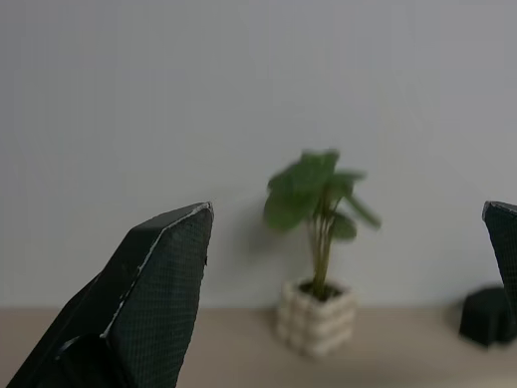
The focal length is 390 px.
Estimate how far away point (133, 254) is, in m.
0.068
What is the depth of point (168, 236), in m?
0.074
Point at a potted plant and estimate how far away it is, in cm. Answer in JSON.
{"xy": [309, 193], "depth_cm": 51.2}
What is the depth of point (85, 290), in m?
0.063
